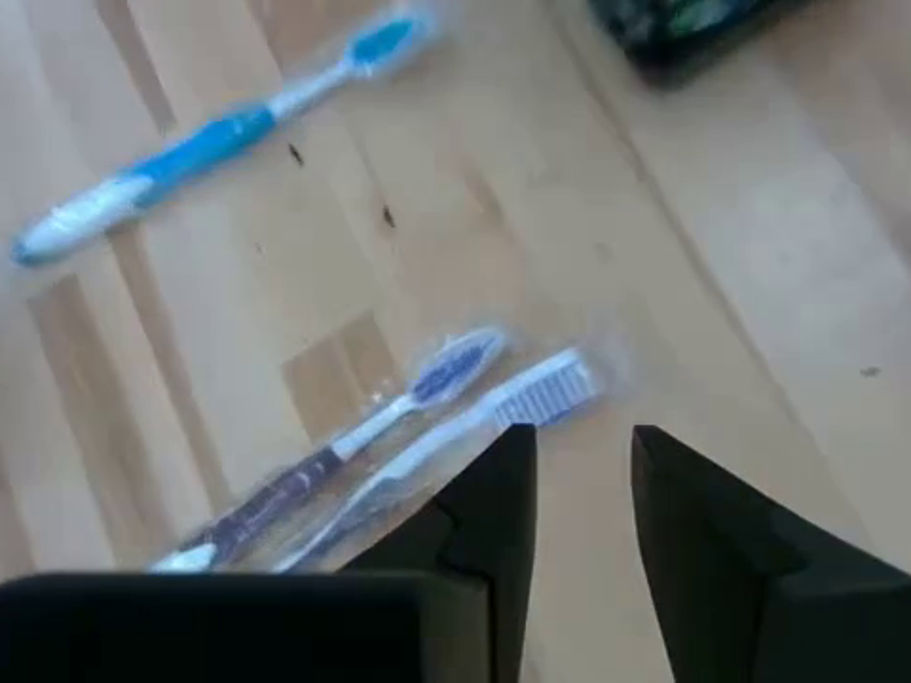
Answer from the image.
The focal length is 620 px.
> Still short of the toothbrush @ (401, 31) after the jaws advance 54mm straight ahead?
yes
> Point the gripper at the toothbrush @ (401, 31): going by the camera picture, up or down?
up
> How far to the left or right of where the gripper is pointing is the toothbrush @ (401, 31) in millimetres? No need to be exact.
51mm to the left
